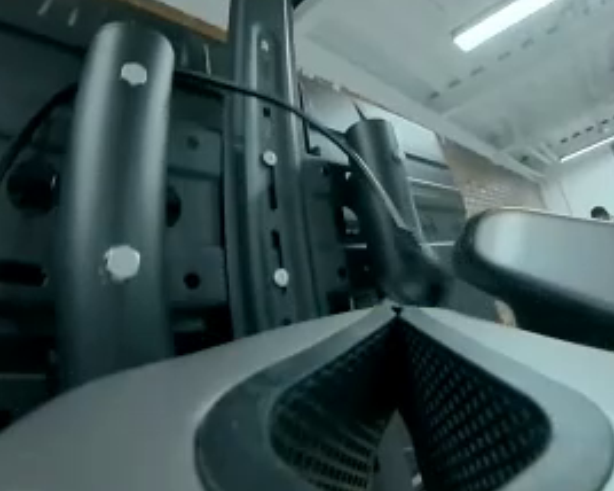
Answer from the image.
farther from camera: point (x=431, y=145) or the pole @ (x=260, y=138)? It would be point (x=431, y=145).
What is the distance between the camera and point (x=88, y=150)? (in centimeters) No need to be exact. Roughly 15 cm from the viewpoint.
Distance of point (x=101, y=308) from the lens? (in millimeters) Maybe 137 mm.
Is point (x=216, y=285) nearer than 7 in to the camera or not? nope
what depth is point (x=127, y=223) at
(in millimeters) The depth is 149 mm.
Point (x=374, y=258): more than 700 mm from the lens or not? nope
